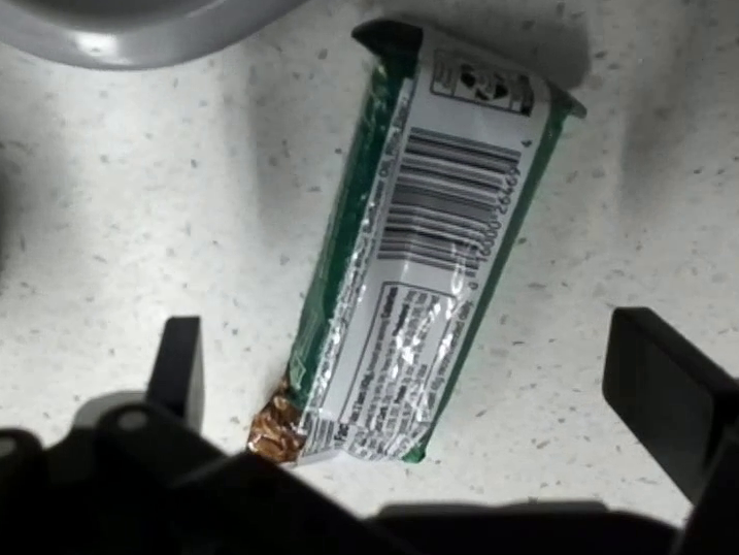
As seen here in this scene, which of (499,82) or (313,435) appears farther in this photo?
(313,435)

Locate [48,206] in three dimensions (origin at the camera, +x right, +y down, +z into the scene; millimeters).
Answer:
(-87, -19, 194)

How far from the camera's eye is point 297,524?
0.274ft

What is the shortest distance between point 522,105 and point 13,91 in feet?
0.40

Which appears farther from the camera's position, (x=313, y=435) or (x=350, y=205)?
(x=313, y=435)

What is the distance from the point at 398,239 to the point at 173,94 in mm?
67

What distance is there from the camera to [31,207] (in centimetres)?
19.3

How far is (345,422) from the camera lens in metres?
0.20

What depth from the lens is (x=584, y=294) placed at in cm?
21.4

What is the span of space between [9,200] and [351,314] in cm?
9.7

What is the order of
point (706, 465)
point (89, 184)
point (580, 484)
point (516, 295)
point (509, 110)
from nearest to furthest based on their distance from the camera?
point (706, 465), point (509, 110), point (89, 184), point (516, 295), point (580, 484)

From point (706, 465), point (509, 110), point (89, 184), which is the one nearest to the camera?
point (706, 465)

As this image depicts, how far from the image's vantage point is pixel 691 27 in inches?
7.25

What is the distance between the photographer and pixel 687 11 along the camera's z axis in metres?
0.18

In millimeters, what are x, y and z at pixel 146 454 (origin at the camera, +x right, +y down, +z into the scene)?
(-30, 24, 100)

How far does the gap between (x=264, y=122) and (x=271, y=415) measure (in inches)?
3.25

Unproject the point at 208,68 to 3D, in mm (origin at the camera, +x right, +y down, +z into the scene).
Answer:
(-39, -51, 180)

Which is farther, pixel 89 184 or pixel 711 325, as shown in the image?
pixel 711 325

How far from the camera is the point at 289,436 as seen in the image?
0.21 metres

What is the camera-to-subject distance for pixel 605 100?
0.19 metres

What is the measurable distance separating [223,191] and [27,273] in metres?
0.06

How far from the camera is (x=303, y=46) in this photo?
179mm

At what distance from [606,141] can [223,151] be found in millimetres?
96
